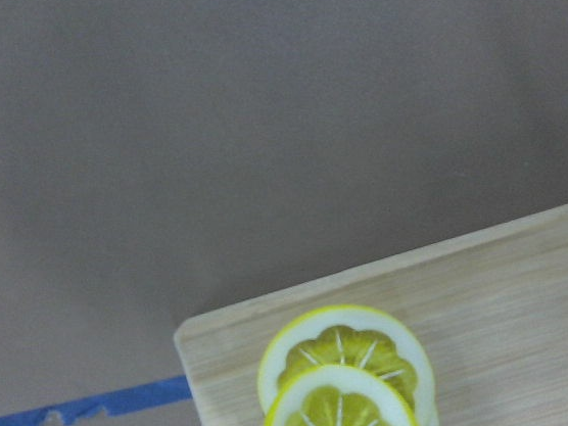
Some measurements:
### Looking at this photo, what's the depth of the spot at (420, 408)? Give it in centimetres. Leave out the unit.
13

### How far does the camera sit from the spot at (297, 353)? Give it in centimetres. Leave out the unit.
13

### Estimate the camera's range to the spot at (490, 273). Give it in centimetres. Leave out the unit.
17

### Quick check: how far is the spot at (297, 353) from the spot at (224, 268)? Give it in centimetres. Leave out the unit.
6

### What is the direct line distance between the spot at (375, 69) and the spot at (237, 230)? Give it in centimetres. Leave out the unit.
8

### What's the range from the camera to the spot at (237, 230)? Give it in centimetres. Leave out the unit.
19

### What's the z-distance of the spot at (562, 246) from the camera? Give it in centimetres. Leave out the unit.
16

